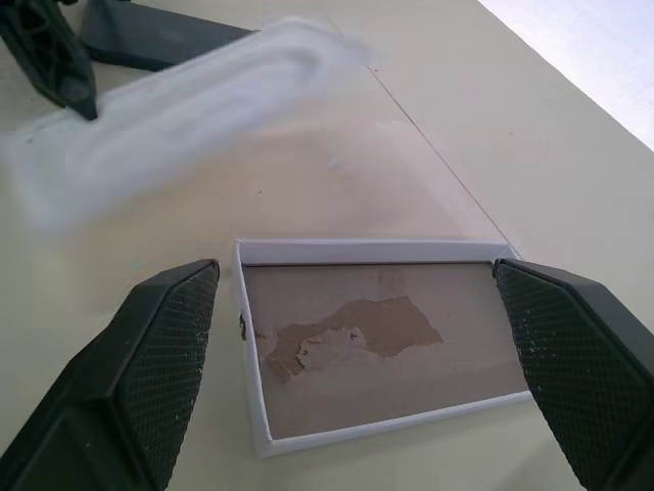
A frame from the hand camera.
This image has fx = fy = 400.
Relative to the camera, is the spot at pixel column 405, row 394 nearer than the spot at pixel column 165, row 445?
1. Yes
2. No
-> 2. No
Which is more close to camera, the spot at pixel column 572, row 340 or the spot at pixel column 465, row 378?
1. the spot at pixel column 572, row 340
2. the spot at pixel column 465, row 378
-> 1. the spot at pixel column 572, row 340
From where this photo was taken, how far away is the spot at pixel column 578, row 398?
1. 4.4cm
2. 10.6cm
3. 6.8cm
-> 3. 6.8cm
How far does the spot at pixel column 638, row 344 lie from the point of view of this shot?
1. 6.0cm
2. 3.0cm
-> 1. 6.0cm
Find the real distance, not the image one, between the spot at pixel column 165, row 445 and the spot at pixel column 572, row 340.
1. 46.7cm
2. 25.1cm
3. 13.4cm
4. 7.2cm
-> 4. 7.2cm
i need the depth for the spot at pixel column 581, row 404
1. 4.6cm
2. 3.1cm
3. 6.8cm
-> 3. 6.8cm
